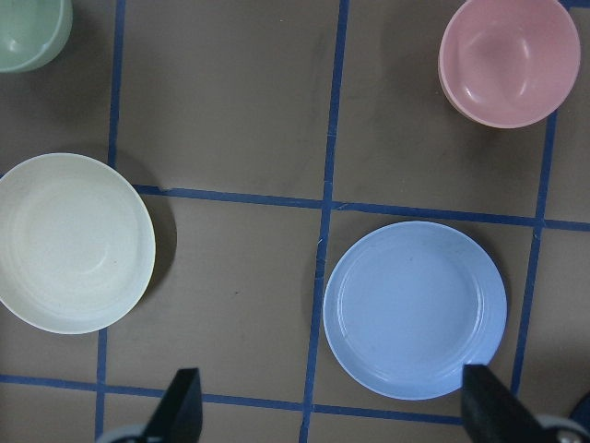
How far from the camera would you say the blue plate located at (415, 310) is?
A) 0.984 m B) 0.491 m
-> B
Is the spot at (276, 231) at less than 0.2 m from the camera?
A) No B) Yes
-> A
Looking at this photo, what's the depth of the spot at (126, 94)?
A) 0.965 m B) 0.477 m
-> B
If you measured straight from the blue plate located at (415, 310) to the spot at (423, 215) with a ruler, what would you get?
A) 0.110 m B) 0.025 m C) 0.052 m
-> A
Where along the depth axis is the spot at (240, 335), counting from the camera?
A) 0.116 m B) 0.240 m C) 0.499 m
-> C
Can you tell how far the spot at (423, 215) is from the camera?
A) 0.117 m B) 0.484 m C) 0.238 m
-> B
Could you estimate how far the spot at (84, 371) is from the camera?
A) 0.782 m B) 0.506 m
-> B
